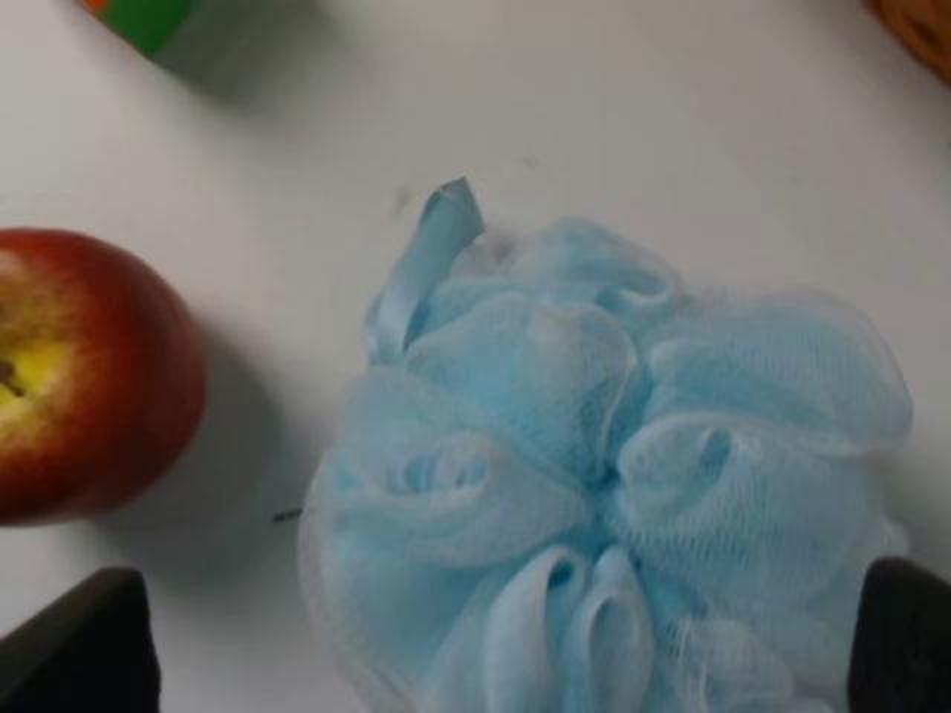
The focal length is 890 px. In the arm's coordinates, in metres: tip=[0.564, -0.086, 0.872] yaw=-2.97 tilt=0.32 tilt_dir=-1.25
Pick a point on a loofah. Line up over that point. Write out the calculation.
Loofah: pixel (595, 492)
Where the gripper would land: (509, 505)
Offset right in the picture: about 0.017 m
Offset up in the picture: about 0.000 m
Picture right, in the arm's axes = (cos(yaw), sin(yaw)) = (cos(-2.97), sin(-2.97)) = (-0.985, -0.171)
Picture up, in the arm's axes = (-sin(yaw), cos(yaw)) = (0.171, -0.985)
Move = offset right * picture right + offset up * picture up = 0.017 * (-0.985, -0.171) + 0.000 * (0.171, -0.985) = (-0.017, -0.003) m
New position = tip + move = (0.564, -0.086) + (-0.017, -0.003) = (0.547, -0.089) m
Length of the move = sqrt((-0.017)^2 + (-0.003)^2) = 0.017 m
Lined up before moving (within 0.02 m)? 0.017 < 0.02, so yes
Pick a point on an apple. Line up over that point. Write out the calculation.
Apple: pixel (82, 372)
Where the gripper would land: (509, 505)
Offset right in the picture: about -0.100 m
Offset up in the picture: about 0.022 m
Picture right, in the arm's axes = (cos(yaw), sin(yaw)) = (cos(-2.97), sin(-2.97)) = (-0.985, -0.171)
Picture up, in the arm's axes = (-sin(yaw), cos(yaw)) = (0.171, -0.985)
Move = offset right * picture right + offset up * picture up = -0.100 * (-0.985, -0.171) + 0.022 * (0.171, -0.985) = (0.102, -0.005) m
New position = tip + move = (0.564, -0.086) + (0.102, -0.005) = (0.666, -0.091) m
Length of the move = sqrt(0.102^2 + (-0.005)^2) = 0.102 m
Lined up before moving (within 0.02 m)? 0.102 >= 0.02, so no
